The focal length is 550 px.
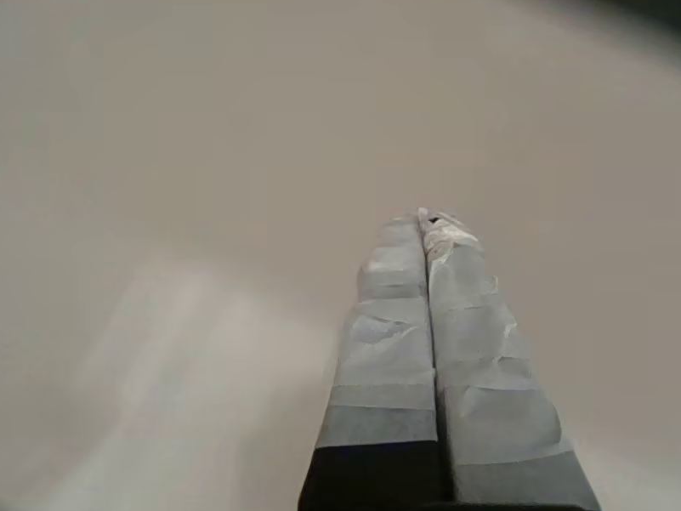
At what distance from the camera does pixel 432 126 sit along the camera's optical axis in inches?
7.55

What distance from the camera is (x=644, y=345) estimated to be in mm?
174

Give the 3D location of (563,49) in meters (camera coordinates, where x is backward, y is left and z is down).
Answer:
(-0.202, -0.085, -0.079)

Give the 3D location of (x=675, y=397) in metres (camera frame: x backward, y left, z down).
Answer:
(-0.169, -0.109, 0.046)

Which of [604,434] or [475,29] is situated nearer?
[604,434]

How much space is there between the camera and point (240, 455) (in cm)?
16.0

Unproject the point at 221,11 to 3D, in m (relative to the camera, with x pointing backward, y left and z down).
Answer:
(-0.201, 0.043, -0.088)

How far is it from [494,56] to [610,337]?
4.32 inches

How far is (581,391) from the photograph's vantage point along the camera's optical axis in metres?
0.17

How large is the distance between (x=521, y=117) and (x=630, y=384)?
99mm

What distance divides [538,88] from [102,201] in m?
0.16

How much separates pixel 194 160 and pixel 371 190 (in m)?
0.06

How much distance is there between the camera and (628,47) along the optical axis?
20.4 centimetres

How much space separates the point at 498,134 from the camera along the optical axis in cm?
19.2

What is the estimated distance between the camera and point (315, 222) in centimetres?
18.1

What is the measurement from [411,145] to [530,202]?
0.150ft

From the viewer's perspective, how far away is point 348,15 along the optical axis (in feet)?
0.66

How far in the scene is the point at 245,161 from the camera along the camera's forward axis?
0.608 feet

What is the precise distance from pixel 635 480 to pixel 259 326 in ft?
0.41
